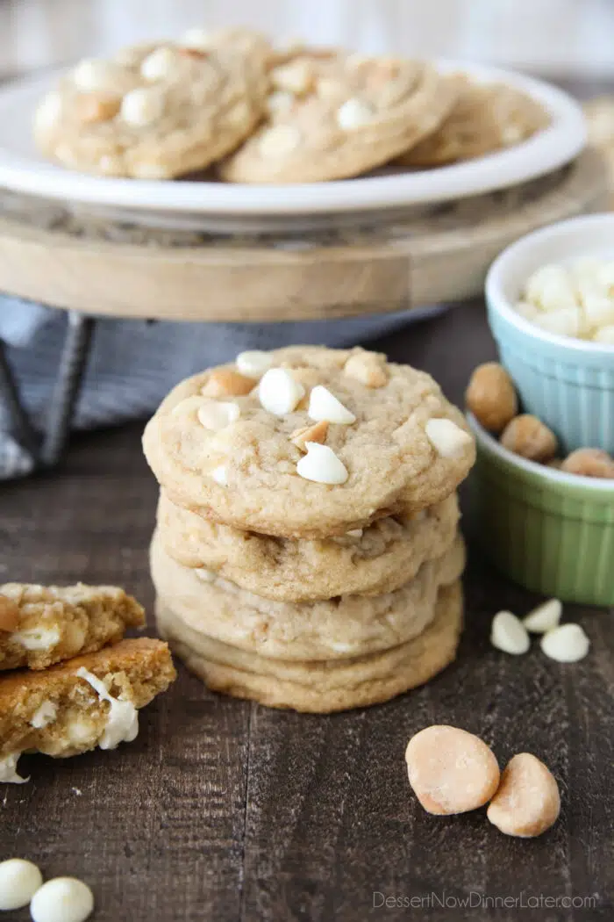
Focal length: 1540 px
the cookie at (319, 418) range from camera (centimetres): 34.5
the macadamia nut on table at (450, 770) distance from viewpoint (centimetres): 32.6
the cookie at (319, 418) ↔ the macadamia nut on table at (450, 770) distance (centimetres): 8.2
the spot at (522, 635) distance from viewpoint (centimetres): 37.7
